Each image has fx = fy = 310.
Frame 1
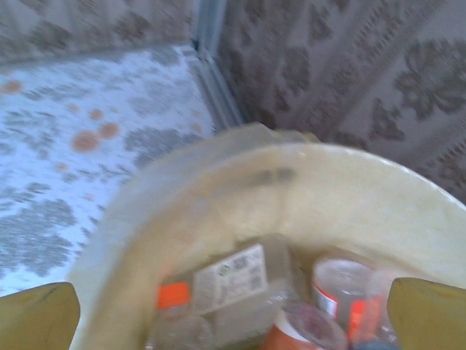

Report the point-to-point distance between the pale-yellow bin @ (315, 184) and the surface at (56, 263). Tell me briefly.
Roughly 0.359 m in a straight line.

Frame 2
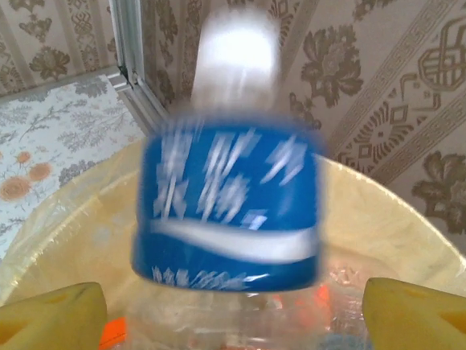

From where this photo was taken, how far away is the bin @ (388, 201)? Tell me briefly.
Approximately 0.199 m.

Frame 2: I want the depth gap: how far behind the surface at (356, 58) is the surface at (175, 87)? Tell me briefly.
0.310 m behind.

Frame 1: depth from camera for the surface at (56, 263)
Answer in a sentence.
I'd estimate 0.407 m.

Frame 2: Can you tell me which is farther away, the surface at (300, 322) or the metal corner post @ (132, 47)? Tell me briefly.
The metal corner post @ (132, 47), I'd say.

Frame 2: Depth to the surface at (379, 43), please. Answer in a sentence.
It's about 0.223 m away.

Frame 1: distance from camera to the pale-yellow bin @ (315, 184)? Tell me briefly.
Around 0.233 m.

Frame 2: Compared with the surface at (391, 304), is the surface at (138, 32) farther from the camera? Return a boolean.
true

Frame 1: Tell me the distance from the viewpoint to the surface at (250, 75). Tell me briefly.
Looks like 0.549 m.

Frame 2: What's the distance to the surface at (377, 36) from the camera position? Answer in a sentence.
I'd estimate 0.223 m.

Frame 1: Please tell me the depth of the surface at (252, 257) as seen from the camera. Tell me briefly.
Approximately 0.323 m.

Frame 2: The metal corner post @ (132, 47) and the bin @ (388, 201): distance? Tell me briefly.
Roughly 0.571 m in a straight line.

